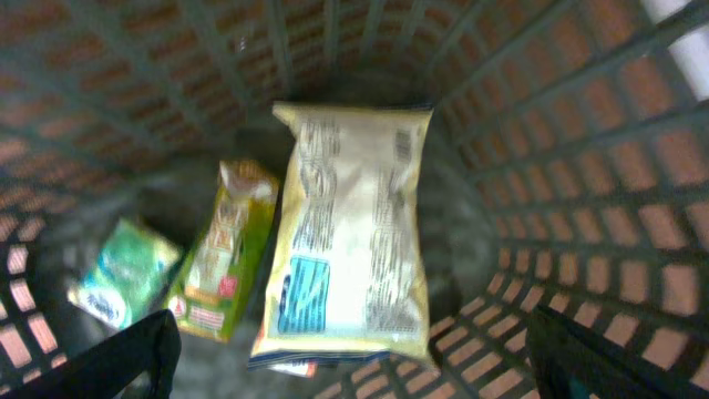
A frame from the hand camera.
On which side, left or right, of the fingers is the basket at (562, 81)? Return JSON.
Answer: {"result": "right"}
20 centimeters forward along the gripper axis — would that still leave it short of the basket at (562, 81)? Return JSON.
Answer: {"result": false}
